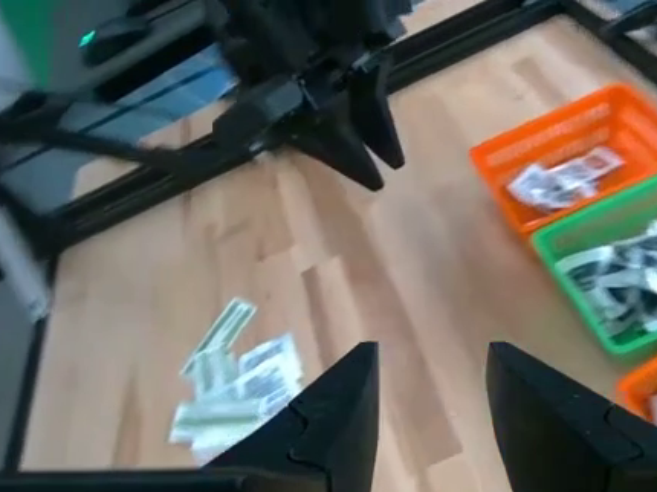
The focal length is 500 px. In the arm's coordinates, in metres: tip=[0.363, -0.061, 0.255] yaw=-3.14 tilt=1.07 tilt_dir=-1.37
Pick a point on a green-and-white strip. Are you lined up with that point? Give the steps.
Green-and-white strip: at (217, 330)
Going straight down, the gripper lands: below the image
Gap right in the image ≈ -0.282 m
Gap up in the image ≈ 0.211 m
Image right, in the arm's axes = (cos(yaw), sin(yaw)) = (cos(-3.14), sin(-3.14)) = (-1.000, -0.002)
Image up, in the arm's axes = (-sin(yaw), cos(yaw)) = (0.002, -1.000)
Move = gap right × image right + gap up × image up = -0.282 × (-1.000, -0.002) + 0.211 × (0.002, -1.000) = (0.282, -0.210) m
New position = tip + move = (0.363, -0.061) + (0.282, -0.210) = (0.645, -0.271) m
Distance to move = √(0.282² + (-0.210)²) = 0.352 m
Lined up (within 0.02 m)? 0.352 ≥ 0.02, so no
